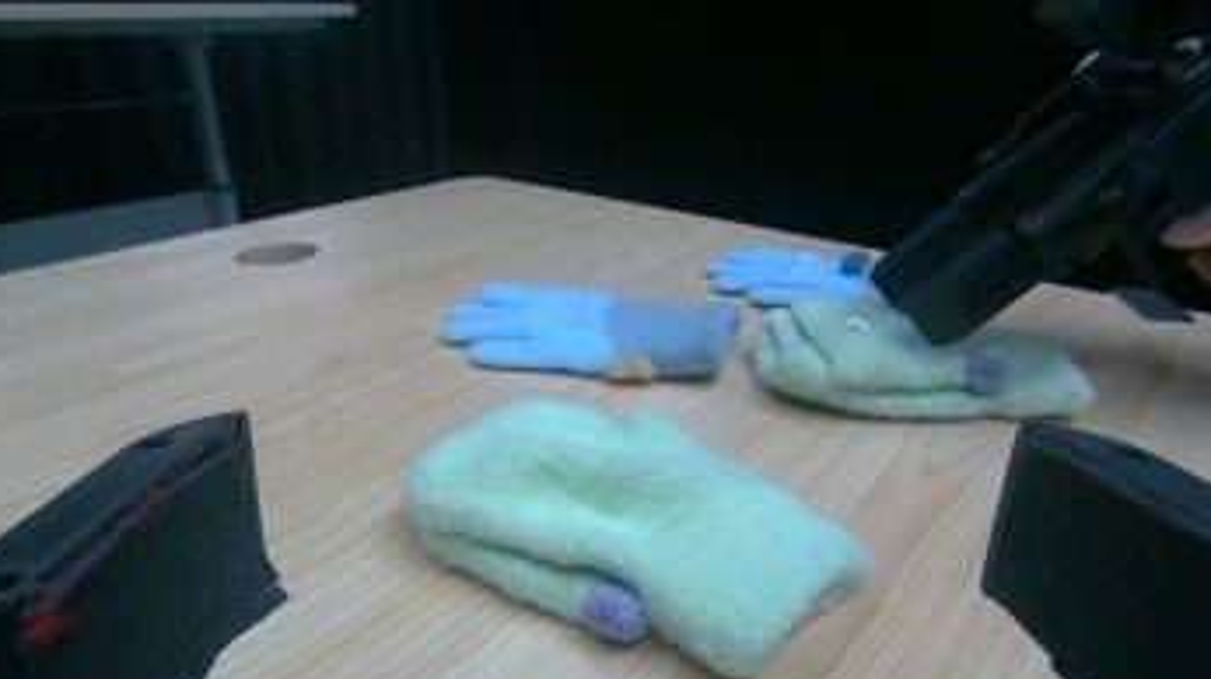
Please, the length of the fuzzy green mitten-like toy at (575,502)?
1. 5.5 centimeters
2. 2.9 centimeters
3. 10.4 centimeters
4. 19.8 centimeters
3.
